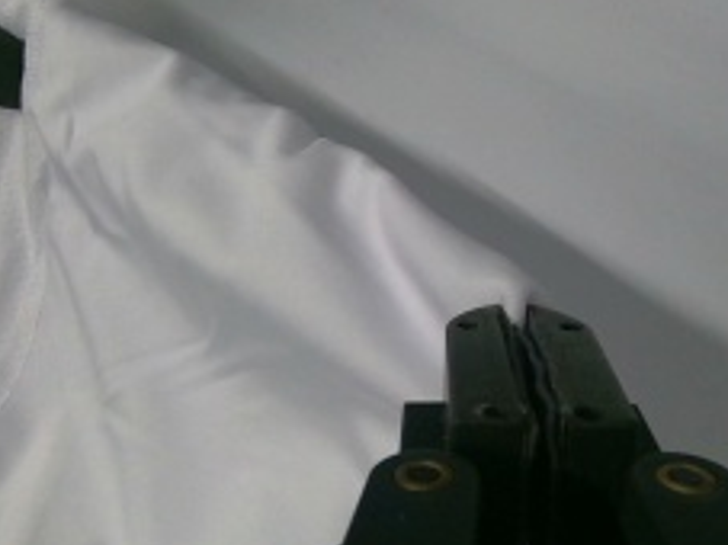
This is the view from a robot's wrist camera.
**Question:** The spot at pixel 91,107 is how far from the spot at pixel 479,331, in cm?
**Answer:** 14.3 centimeters

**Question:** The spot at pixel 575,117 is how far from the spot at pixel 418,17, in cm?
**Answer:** 6.5 centimeters

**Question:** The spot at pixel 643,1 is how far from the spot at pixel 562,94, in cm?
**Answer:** 3.1 centimeters

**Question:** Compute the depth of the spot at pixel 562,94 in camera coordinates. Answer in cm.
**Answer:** 17.3 centimeters

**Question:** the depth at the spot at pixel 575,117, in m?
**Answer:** 0.169 meters

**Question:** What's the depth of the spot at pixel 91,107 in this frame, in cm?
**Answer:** 19.7 centimeters

